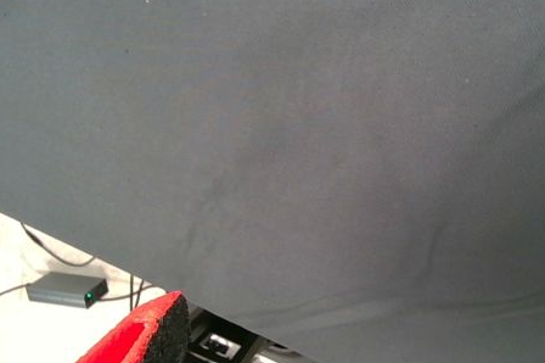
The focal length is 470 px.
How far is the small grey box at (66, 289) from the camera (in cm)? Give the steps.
True size ≈ 22.1 cm
Endpoints: (30, 285), (105, 294)
Size in pixels = √((105 - 30)² + (294 - 285)²) = 76 px
Depth = focal length · true size / size in pixels = 470 · 22.1 / 76 = 136.7 cm
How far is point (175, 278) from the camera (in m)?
0.26
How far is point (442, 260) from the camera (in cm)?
22.5
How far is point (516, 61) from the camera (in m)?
0.19
